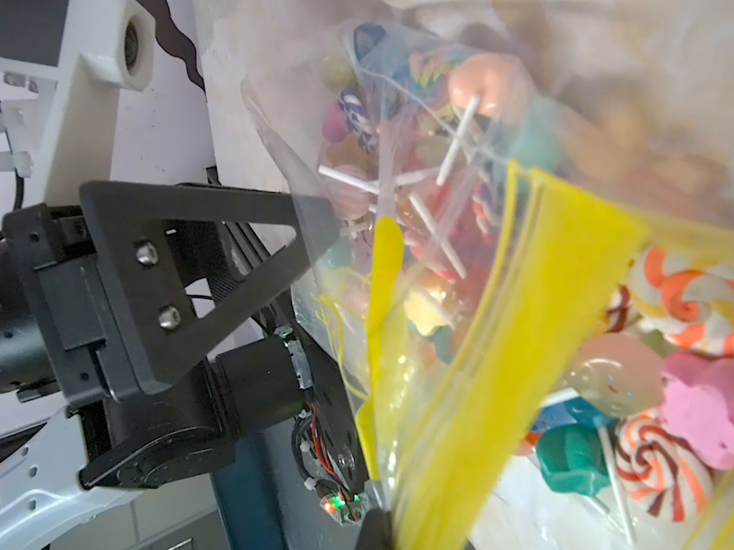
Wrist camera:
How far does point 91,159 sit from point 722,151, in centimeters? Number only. 21.0
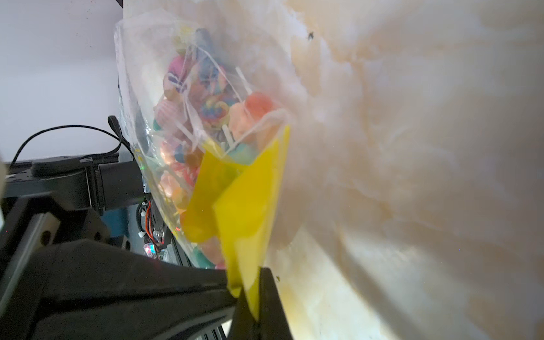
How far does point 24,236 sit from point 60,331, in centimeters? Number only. 4.9
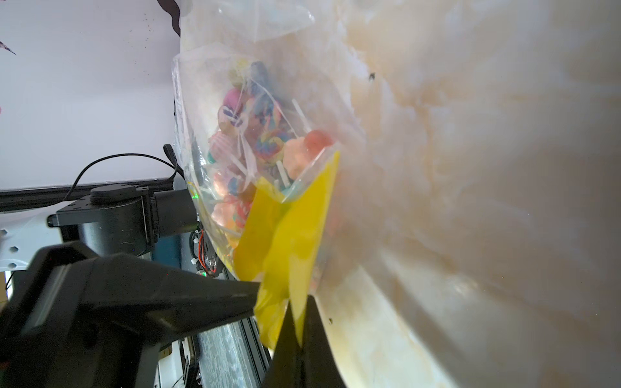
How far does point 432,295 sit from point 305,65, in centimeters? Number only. 12.2
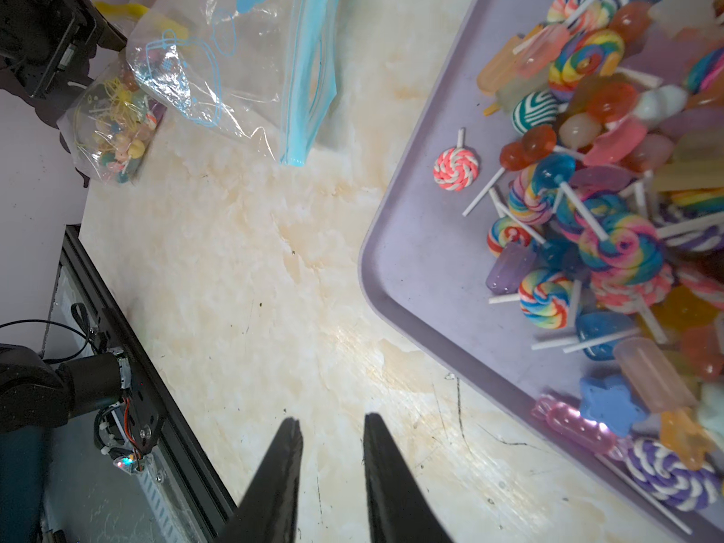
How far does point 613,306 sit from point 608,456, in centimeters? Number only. 6.9
